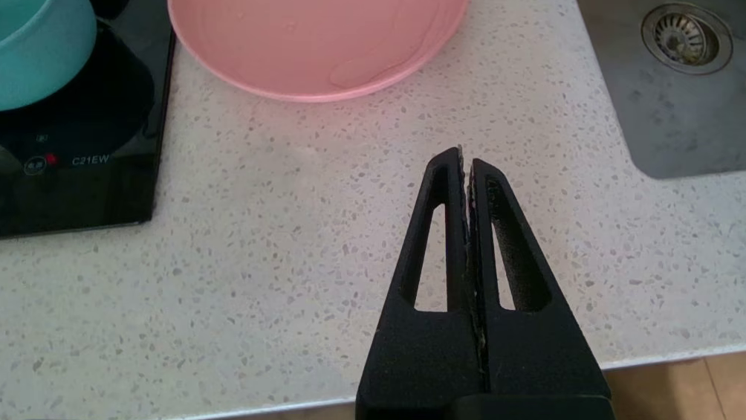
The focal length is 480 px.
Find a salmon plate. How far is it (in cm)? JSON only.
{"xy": [319, 0], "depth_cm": 35.5}
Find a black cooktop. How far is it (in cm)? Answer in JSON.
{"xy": [56, 168], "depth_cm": 29.2}
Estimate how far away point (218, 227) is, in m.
0.283
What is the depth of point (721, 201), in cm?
29.3
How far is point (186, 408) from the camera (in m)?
0.242
